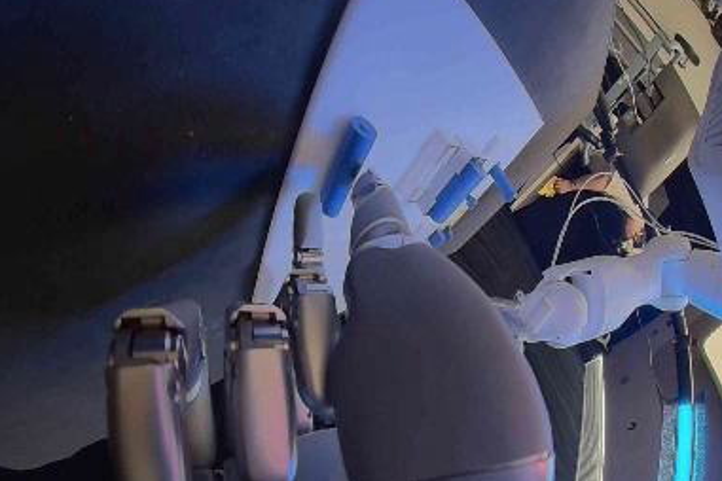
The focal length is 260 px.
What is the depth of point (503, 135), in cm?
24.3
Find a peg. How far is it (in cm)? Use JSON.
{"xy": [345, 165], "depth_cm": 12.2}
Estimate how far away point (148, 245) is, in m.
0.098
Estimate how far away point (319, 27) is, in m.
0.076
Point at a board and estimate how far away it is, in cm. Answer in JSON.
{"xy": [406, 72], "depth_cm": 11.2}
